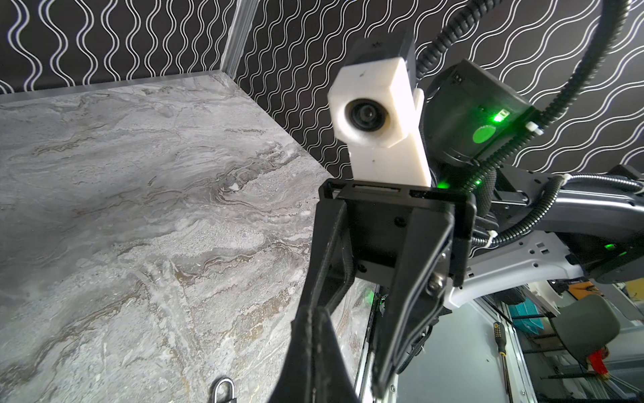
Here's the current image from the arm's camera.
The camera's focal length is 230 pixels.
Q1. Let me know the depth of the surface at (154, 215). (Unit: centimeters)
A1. That's 37.2cm.

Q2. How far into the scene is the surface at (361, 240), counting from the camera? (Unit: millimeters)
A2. Depth: 160mm.

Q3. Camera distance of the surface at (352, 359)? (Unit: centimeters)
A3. It's about 41.9cm away.

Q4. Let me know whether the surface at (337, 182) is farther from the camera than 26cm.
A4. No

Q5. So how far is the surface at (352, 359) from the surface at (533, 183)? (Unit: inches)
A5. Close to 15.3in.

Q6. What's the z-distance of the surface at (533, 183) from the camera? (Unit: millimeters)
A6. Its depth is about 237mm.

